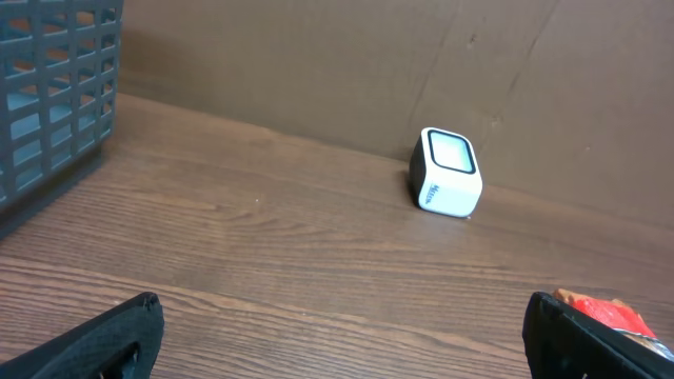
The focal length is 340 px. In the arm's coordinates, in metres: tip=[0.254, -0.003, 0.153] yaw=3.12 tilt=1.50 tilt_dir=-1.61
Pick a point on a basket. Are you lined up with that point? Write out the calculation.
Basket: pixel (59, 33)
Where the gripper would land if lowered vertically: below the image
Error right in the image ≈ -0.220 m
Error up in the image ≈ 0.219 m
Image right, in the arm's axes = (cos(yaw), sin(yaw)) = (cos(3.12), sin(3.12)) = (-1.000, 0.022)
Image up, in the arm's axes = (-sin(yaw), cos(yaw)) = (-0.022, -1.000)
Move = error right · image right + error up · image up = -0.220 · (-1.000, 0.022) + 0.219 · (-0.022, -1.000) = (0.215, -0.224) m
New position = tip + move = (0.254, -0.003) + (0.215, -0.224) = (0.469, -0.227) m
Distance to move = √(0.215² + (-0.224)²) = 0.310 m
Lined up (within 0.02 m)? 0.310 ≥ 0.02, so no
